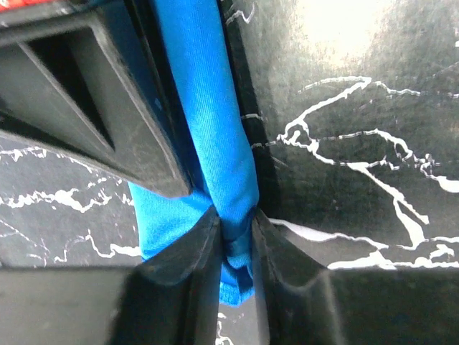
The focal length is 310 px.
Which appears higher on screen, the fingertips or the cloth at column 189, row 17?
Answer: The cloth at column 189, row 17 is higher in the 2D image.
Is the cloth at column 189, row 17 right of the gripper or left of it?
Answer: To line up with the cloth at column 189, row 17, the gripper must shift left.
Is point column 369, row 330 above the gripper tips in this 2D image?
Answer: No.
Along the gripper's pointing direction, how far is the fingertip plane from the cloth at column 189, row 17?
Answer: The cloth at column 189, row 17 lies ahead of the gripper tips, along the gripper axis, by 2.8 centimetres.
